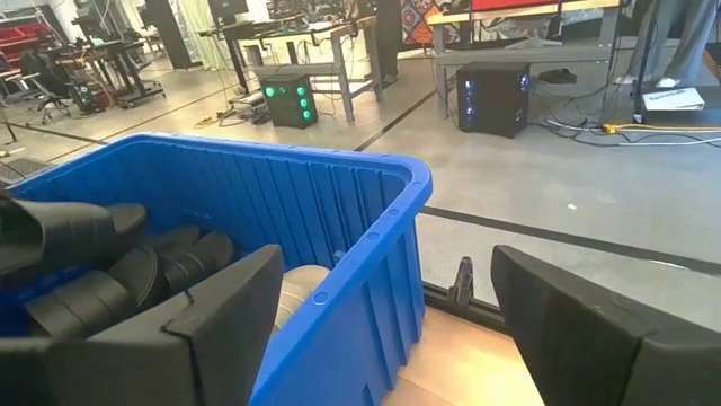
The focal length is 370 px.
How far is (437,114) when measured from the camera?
10.714 feet

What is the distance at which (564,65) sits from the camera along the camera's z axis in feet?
8.672

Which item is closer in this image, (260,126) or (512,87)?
(512,87)

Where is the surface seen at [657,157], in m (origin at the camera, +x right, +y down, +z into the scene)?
(1.749, -0.254, 2.106)

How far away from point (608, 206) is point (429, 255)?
95.5cm

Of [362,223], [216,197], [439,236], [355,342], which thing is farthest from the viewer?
[439,236]

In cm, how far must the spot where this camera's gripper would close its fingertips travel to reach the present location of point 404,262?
24.4

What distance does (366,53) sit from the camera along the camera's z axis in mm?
3758

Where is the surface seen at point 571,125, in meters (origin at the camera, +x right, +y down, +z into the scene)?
(1.526, -0.537, 2.587)

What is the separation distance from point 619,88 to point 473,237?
6.012ft

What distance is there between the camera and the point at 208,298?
0.066 metres

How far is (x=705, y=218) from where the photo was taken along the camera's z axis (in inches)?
64.76

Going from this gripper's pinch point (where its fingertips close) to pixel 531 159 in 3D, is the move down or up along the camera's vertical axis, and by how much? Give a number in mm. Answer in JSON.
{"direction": "up", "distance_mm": 284}

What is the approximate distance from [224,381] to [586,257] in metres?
1.833

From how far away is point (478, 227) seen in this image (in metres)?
1.874

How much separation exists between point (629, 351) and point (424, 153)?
268.1cm

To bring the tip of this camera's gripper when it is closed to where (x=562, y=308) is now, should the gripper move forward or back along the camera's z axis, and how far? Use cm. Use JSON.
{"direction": "back", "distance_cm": 3.2}

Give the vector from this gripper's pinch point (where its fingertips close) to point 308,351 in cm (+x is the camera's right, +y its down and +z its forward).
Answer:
(-4.0, 7.0, 10.3)

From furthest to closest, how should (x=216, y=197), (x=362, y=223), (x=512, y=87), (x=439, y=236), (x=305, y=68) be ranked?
(x=305, y=68) > (x=512, y=87) > (x=439, y=236) > (x=216, y=197) > (x=362, y=223)

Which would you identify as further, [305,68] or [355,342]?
[305,68]

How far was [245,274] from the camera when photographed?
0.255 feet

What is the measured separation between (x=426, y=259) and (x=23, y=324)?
1.467 metres

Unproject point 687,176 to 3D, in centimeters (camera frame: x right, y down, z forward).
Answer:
(174.8, -12.9, 191.0)

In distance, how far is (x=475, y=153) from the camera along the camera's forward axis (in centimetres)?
253.8

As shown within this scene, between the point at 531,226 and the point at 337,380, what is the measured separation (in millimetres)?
1770

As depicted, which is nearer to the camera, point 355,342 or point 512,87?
point 355,342

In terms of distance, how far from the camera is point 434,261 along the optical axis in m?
1.726
